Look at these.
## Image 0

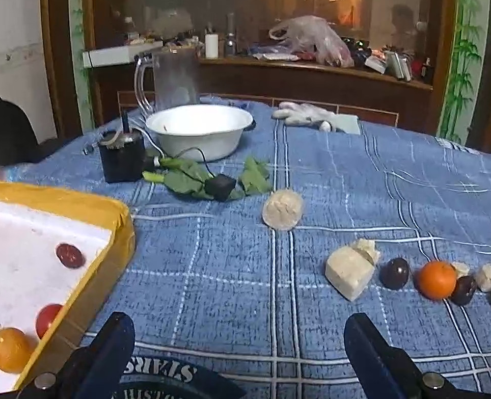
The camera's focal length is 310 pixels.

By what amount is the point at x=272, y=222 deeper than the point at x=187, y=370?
0.126 m
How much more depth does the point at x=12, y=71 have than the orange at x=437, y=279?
0.854 m
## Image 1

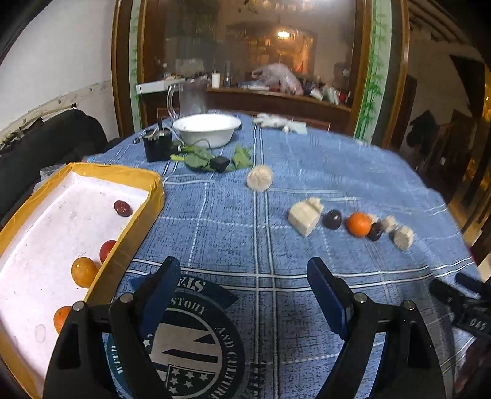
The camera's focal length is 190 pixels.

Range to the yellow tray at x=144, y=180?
0.239 m
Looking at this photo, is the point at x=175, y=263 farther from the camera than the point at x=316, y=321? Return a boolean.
false
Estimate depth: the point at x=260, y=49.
0.763 m
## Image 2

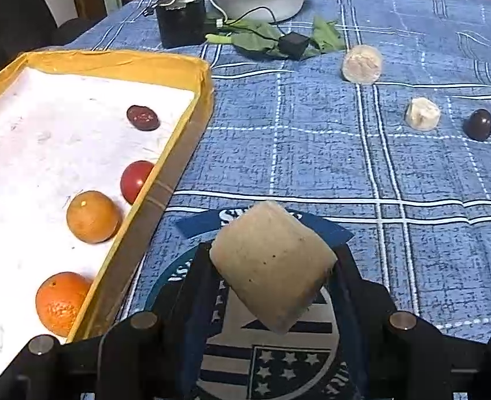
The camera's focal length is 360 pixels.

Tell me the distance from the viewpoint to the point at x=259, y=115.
0.286 m
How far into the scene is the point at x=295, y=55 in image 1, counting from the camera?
0.749 m
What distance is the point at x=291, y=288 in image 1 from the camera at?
0.168 m
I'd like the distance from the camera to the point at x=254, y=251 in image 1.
0.200 m
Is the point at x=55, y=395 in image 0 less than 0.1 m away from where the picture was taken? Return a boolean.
true
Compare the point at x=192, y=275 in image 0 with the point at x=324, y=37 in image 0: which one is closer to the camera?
the point at x=192, y=275 in image 0
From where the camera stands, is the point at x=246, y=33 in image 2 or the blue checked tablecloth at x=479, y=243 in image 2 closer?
the blue checked tablecloth at x=479, y=243 in image 2
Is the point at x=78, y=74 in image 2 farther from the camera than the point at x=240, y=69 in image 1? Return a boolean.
false
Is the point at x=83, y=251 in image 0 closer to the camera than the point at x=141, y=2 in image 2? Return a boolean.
true
